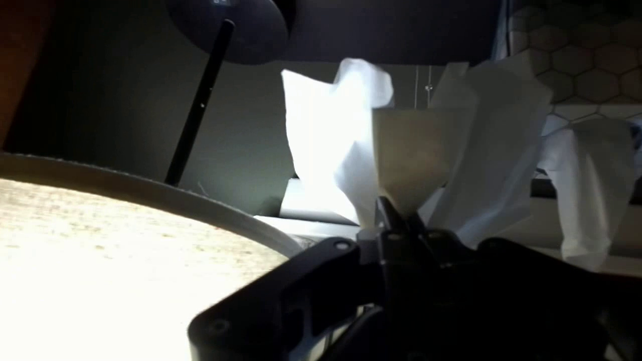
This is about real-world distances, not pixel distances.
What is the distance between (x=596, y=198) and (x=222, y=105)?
0.46 metres

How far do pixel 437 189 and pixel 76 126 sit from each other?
621 mm

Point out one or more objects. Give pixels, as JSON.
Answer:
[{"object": "lit lampshade", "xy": [116, 270]}, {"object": "tissue", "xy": [331, 138]}]

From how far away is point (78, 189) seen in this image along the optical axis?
0.15 meters

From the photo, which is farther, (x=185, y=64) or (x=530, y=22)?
(x=185, y=64)

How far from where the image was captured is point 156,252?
0.18m

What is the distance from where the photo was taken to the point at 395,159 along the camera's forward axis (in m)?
0.15

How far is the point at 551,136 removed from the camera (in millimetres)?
255

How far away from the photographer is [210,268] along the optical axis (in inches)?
7.51

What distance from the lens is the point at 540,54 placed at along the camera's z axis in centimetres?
25.3

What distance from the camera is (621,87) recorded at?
230mm

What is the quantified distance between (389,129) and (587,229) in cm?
15.9

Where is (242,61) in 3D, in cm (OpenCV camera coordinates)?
(-8.7, -13.1, 40.0)

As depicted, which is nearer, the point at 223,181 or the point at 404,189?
the point at 404,189

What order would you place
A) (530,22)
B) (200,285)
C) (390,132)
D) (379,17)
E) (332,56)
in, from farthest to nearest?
(332,56) > (379,17) > (530,22) > (200,285) > (390,132)

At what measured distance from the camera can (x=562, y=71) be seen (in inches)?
9.60

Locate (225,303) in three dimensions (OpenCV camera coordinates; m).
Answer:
(-0.025, 0.031, 0.094)
